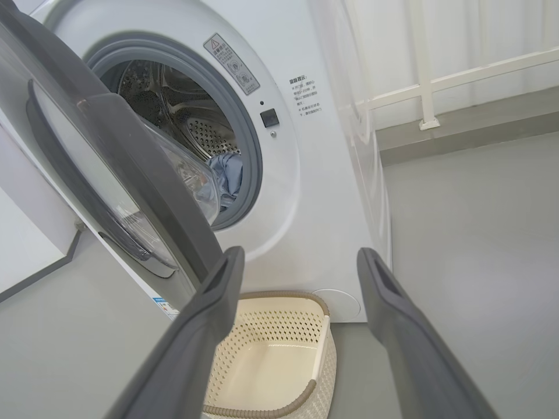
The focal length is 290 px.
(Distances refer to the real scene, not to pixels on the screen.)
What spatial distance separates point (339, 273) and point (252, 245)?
0.582ft

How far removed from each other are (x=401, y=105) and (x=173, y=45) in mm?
1128

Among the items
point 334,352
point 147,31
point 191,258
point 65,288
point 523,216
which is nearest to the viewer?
point 191,258

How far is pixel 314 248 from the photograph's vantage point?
0.51 meters

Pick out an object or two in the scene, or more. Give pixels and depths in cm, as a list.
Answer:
- white railing (502,64): 105.3 cm

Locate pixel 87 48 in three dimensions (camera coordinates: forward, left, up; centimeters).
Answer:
(43.8, 28.4, 23.7)

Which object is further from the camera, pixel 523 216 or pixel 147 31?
pixel 523 216

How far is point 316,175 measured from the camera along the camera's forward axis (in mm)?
426

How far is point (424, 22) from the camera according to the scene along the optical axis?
1070 millimetres

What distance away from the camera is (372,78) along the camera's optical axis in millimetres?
1220

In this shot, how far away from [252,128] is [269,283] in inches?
12.56

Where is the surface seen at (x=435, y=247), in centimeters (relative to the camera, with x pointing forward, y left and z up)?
(73.1, -41.2, -9.9)

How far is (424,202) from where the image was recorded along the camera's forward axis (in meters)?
0.91

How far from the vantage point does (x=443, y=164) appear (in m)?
1.06

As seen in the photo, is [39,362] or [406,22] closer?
[39,362]

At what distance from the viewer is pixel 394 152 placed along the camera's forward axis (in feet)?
3.89

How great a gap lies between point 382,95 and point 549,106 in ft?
1.96

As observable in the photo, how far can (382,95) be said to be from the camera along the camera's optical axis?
4.065ft
